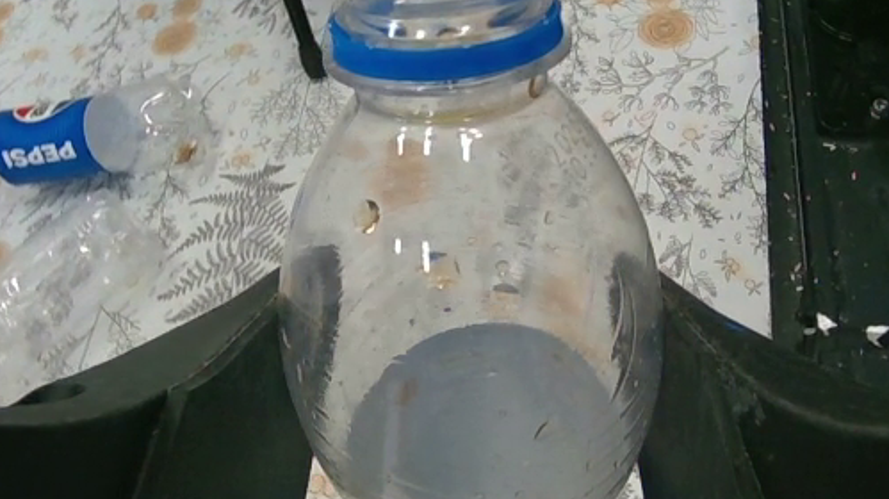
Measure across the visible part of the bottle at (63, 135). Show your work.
Physical size ≈ 5.0 cm
Edges: (58, 104), (71, 176)
Size in pixels = √((71 - 58)² + (176 - 104)²) = 73 px
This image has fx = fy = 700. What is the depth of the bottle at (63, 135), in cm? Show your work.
Distance = focal length × physical size / size in pixels = 700 × 5.0 / 73 = 47.9 cm
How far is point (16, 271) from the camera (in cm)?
48.1
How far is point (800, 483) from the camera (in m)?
0.061
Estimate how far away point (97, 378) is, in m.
0.081
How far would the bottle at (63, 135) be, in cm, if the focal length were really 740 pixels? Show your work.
Distance = focal length × physical size / size in pixels = 740 × 5.0 / 73 = 50.7 cm
